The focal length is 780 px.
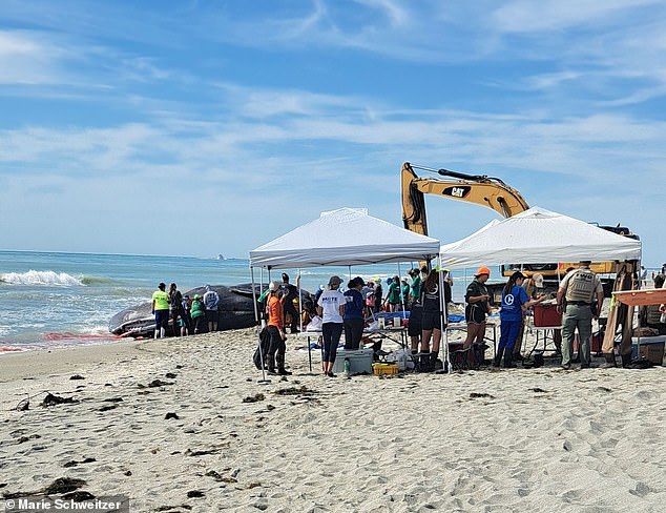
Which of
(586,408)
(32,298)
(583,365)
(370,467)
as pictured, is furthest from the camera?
(32,298)

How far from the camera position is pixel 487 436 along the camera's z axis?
6.87 meters

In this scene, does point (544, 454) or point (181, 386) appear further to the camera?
point (181, 386)

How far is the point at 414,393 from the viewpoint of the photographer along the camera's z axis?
9.39 m

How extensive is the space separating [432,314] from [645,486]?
6.38m

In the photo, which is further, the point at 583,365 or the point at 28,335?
the point at 28,335

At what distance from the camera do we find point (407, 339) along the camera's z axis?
16109mm

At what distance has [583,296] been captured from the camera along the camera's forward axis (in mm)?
10867

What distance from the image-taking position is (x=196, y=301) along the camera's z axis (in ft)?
71.2

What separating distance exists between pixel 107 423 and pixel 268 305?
374 cm

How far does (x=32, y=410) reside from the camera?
939cm

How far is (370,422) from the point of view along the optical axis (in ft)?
25.6

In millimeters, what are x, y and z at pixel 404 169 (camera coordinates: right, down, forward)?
(2097, -2525, 22672)

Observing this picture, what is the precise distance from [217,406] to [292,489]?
381cm

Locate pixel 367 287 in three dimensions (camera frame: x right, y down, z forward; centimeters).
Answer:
(99, 90, 2256)

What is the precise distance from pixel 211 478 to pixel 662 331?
8.10 metres

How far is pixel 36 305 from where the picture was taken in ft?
103

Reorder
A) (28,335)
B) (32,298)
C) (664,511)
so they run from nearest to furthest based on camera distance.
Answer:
(664,511) → (28,335) → (32,298)

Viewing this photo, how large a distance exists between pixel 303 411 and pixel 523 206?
47.3 feet

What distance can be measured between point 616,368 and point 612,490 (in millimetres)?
6060

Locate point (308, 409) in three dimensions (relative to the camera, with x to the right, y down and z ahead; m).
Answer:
(-0.27, 1.70, 8.65)

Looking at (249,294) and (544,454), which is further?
(249,294)

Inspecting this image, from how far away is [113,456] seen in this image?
6.84 meters
